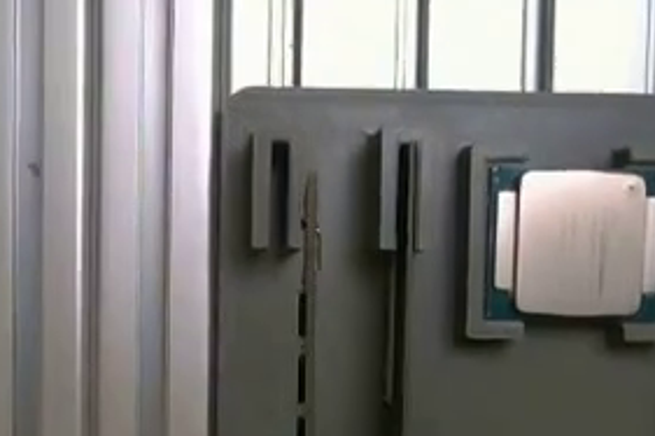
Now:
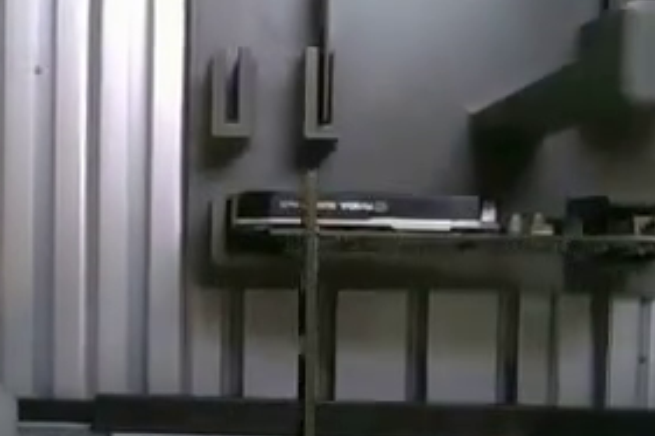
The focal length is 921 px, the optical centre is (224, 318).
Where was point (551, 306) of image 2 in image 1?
out of view
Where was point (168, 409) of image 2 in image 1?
out of view
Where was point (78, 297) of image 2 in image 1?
out of view
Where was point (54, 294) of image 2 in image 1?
out of view
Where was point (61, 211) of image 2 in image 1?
out of view
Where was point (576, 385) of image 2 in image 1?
out of view
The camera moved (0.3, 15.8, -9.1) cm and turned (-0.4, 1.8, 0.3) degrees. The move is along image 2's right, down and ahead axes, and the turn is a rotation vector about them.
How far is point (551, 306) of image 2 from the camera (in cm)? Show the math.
Match in image 1: out of view, so can't triangulate
Estimated depth ≈ 39.3 cm
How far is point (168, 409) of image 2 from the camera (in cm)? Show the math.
Match in image 1: out of view, so can't triangulate
Estimated depth ≈ 37.5 cm
